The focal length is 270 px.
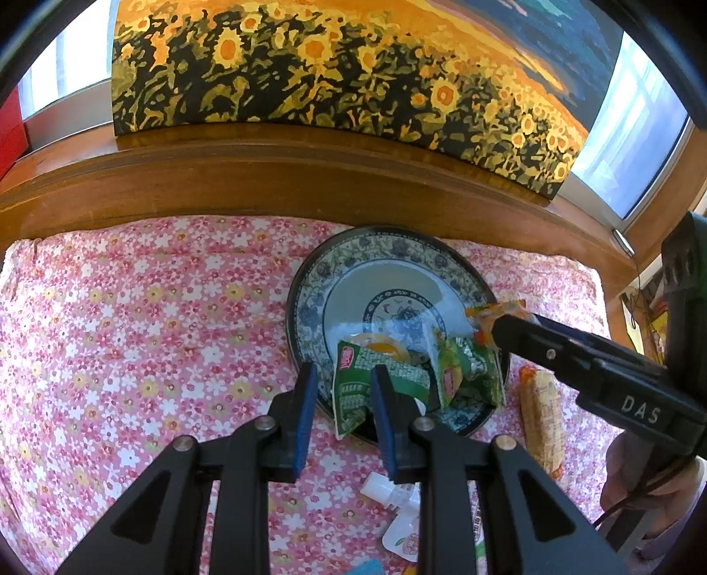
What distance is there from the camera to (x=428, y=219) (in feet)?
0.73

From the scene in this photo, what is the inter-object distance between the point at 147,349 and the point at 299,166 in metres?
0.16

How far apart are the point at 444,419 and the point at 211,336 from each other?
0.529ft

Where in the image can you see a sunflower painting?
(331, 67)

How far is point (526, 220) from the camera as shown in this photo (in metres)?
0.23

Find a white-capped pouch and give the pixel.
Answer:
[397, 504]

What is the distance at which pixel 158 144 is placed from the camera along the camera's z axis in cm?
13.8

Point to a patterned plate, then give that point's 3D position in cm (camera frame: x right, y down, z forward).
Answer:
(309, 283), at (-2.3, -1.2, 18.6)

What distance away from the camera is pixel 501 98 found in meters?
0.16

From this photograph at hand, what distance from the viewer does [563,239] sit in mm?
268

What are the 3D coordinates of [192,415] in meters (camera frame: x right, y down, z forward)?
(-0.086, 0.065, 0.128)

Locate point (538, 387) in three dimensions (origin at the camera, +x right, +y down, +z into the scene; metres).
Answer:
(0.159, 0.070, 0.169)

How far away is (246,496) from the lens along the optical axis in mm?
49

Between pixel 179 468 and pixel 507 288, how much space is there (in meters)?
0.29

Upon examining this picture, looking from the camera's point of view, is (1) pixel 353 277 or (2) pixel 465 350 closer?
(2) pixel 465 350

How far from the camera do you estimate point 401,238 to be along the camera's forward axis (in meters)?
0.23

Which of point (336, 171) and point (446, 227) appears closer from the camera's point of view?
point (336, 171)

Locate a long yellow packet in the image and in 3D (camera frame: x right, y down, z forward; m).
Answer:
[541,420], at (0.156, 0.094, 0.155)

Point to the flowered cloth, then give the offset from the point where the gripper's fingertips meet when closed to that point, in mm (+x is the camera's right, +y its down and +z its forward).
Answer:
(154, 332), offset (-123, -15, 15)

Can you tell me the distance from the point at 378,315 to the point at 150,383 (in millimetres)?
164

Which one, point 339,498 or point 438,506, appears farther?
point 339,498

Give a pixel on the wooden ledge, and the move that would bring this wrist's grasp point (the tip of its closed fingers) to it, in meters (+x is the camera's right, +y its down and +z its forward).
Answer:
[265,177], offset (-0.054, -0.122, 0.040)

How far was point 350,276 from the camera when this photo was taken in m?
0.20
